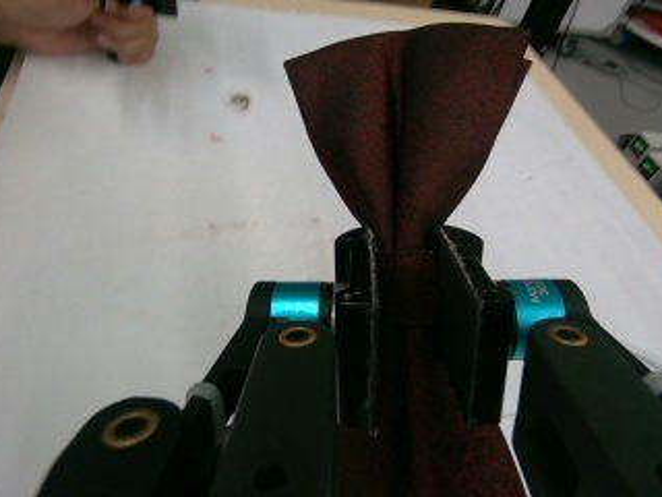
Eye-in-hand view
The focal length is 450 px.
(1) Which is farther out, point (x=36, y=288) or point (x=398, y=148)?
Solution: point (x=36, y=288)
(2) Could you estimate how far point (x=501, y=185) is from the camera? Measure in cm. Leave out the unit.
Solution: 37.8
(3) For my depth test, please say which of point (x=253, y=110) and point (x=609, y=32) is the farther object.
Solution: point (x=609, y=32)
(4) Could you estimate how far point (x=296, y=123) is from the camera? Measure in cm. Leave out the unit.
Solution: 38.9
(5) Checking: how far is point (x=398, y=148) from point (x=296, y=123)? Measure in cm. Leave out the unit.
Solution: 30.8
